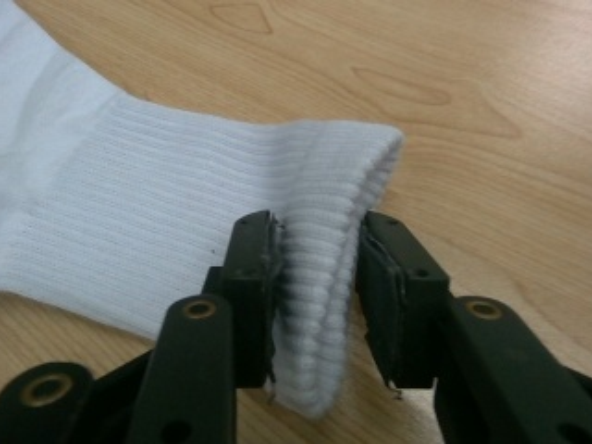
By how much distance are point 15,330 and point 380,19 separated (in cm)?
16.8

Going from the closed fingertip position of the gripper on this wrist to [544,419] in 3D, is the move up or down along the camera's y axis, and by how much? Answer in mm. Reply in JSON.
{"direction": "down", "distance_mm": 17}

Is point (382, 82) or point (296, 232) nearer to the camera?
point (296, 232)

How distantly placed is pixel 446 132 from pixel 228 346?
0.110m

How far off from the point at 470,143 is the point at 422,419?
8.7cm

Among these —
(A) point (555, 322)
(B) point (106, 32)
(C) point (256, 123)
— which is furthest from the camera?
(B) point (106, 32)

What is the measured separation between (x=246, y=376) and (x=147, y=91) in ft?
0.391

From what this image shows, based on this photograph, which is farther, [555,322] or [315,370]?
[555,322]

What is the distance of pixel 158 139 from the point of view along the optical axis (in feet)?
0.408

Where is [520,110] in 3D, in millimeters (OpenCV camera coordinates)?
(77, -38, 140)

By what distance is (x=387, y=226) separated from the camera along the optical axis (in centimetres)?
9.1

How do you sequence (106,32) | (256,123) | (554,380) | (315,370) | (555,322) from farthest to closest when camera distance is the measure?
(106,32) > (256,123) > (555,322) > (315,370) > (554,380)

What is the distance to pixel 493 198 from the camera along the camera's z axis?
127 mm

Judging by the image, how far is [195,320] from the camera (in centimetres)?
6.5

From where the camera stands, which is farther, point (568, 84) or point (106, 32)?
point (106, 32)

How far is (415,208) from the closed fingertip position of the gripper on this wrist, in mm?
37

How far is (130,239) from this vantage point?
4.09 inches

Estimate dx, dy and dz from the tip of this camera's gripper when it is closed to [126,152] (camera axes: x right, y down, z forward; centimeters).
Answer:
(-5.7, -2.8, 0.9)

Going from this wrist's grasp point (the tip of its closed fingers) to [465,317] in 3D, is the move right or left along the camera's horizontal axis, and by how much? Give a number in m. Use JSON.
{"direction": "right", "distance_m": 0.024}

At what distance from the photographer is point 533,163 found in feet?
0.431

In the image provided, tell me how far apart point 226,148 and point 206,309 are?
0.066 metres

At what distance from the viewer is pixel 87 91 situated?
135mm

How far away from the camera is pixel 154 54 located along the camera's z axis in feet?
0.518

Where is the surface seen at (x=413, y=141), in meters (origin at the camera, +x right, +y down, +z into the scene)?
(0.039, -0.027, 0.136)

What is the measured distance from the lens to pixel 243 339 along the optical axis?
7.2 cm

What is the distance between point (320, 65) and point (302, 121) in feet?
0.121

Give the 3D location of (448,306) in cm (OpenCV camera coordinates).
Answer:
(2.7, 1.5, 7.1)
